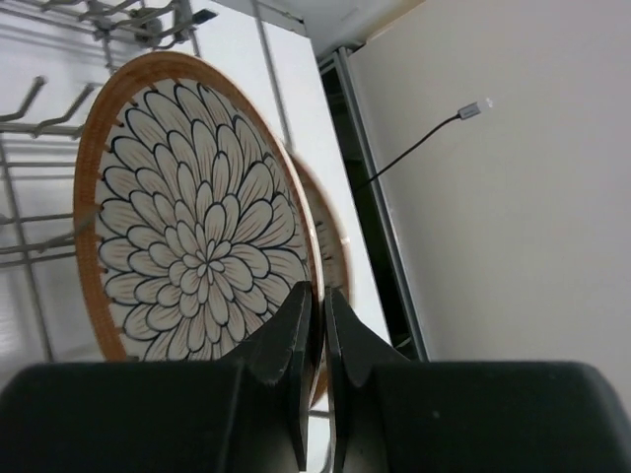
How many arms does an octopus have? An octopus has eight arms.
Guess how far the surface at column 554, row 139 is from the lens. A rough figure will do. 629 mm.
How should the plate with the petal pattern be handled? Hold it firmly by the rim and move it slowly so it doesn't knock against the rack or the other plate.
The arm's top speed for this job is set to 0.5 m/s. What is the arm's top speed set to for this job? The arm's top speed is set to 0.5 m/s.
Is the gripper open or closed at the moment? The gripper is closed, or nearly so, around the edge of the patterned plate.
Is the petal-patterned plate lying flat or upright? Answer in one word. Upright
